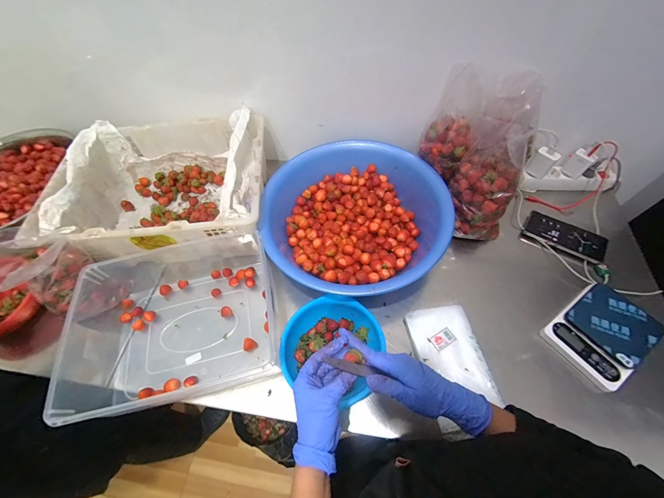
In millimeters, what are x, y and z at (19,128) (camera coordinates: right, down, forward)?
(-1266, -488, 1134)

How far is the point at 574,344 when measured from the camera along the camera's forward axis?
53.8 centimetres

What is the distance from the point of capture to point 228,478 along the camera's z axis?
1.054m

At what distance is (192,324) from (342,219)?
412 mm

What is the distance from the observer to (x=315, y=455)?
1.001 feet

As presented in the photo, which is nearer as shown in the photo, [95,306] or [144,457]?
[95,306]

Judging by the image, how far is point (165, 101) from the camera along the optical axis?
95.7 cm

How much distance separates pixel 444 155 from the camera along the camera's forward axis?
1.989 ft

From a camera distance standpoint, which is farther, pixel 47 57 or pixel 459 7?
pixel 47 57

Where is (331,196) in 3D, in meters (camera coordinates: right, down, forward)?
(-0.001, -0.131, 0.693)

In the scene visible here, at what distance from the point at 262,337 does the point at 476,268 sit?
1.694ft

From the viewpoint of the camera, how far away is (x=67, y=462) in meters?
1.032

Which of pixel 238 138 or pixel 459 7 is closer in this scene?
pixel 459 7

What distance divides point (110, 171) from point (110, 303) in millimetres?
382

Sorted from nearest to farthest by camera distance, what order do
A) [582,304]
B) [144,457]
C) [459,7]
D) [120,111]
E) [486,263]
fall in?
[459,7], [582,304], [486,263], [120,111], [144,457]

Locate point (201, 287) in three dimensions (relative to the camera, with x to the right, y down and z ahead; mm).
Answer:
(-304, 89, 651)

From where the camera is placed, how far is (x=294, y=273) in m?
0.539

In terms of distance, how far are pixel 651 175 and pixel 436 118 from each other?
591mm

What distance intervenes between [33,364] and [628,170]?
4.827 ft

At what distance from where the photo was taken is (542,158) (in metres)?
0.687

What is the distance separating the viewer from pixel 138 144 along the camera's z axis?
75.1cm

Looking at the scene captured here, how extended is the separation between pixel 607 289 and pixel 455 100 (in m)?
0.509

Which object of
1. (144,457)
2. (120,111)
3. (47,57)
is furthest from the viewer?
(144,457)
